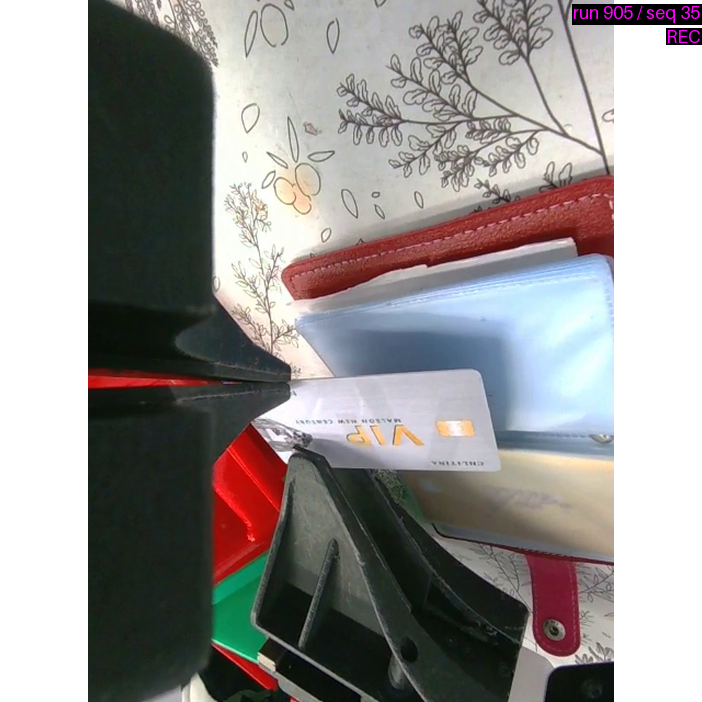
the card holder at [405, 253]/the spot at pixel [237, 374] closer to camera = the spot at pixel [237, 374]
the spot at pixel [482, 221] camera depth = 12.1 centimeters
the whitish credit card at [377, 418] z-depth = 15.2 centimeters
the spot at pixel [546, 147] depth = 10.9 centimeters
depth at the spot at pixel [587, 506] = 16.3 centimeters
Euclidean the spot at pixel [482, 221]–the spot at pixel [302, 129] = 5.5 centimeters
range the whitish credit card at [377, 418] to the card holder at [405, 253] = 5.2 centimeters
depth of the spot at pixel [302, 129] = 13.3 centimeters
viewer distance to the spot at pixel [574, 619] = 20.7 centimeters
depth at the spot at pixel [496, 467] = 15.2 centimeters
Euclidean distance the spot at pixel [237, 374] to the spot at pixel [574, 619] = 20.6 centimeters
